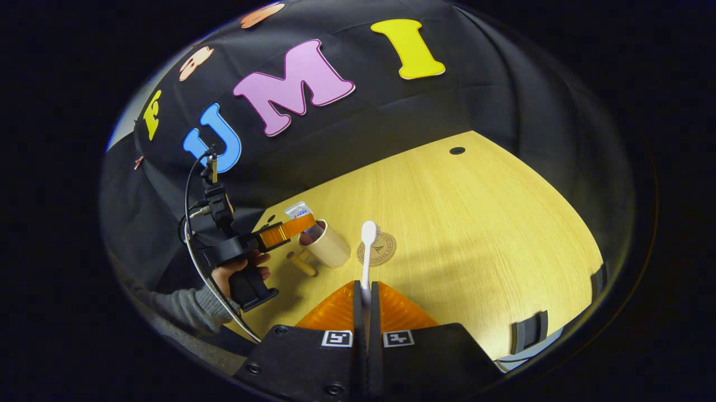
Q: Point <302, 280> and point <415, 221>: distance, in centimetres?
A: Around 30 centimetres, point to point.
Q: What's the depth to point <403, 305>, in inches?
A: 4 inches, roughly.
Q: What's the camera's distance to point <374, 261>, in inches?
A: I'd say 13 inches.
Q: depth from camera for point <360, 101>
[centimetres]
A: Its depth is about 50 centimetres.
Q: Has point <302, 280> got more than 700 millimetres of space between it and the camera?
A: no
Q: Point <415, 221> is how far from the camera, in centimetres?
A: Point <415, 221> sits about 35 centimetres away.
